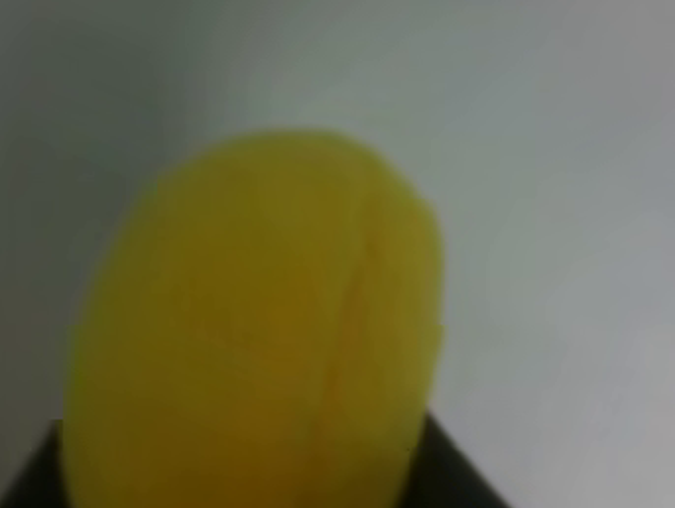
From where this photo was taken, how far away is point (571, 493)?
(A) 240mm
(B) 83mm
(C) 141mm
C
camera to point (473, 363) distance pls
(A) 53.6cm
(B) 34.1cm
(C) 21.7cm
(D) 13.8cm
D
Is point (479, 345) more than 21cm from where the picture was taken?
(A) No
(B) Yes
A
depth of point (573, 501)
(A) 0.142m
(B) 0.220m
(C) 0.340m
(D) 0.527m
A
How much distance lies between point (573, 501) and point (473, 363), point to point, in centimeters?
2.0cm.
